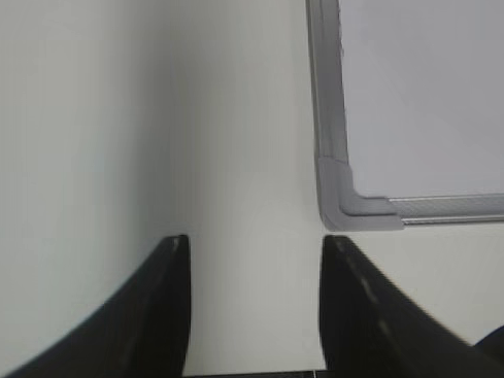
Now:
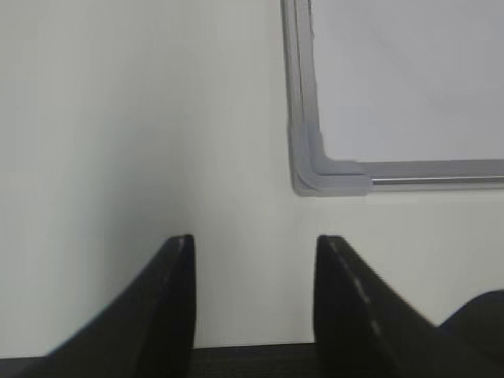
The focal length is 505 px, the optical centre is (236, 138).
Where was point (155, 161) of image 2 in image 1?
[180, 201]
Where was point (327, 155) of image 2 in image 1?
[357, 191]
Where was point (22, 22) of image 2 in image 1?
[26, 46]
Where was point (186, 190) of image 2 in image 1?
[213, 231]
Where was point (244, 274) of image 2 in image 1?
[275, 315]
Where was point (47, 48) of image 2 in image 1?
[58, 77]
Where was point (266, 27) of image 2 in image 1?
[290, 41]
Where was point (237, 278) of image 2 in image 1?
[268, 319]
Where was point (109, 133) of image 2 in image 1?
[132, 172]
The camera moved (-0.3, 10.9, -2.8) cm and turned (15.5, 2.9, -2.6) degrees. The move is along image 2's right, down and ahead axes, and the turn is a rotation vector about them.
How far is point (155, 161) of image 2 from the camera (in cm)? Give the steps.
Match in image 1: (180, 201)
Lens distortion: small
Corrected for the turn = (180, 201) rotated by (-15.5, -2.9, 2.6) degrees = (142, 346)
Shift in y = 346 - 161 = 185 px
Pixels from centre = 346 - 138 = 208 px
Depth = (focal length * move down - pixels from centre * move ahead) / shift = (505 * 10.9 - 208 * (-2.8)) / 185 = (5504.5 - (-582.4)) / 185 = 6086.9 / 185 = 32.9 cm
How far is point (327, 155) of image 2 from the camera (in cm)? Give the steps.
Match in image 1: (357, 191)
Lens distortion: small
Corrected for the turn = (357, 191) rotated by (-15.5, -2.9, 2.6) degrees = (332, 341)
Shift in y = 341 - 155 = 186 px
Pixels from centre = 341 - 138 = 203 px
Depth = (focal length * move down - pixels from centre * move ahead) / shift = (505 * 10.9 - 203 * (-2.8)) / 186 = (5504.5 - (-568.4)) / 186 = 6072.9 / 186 = 32.6 cm
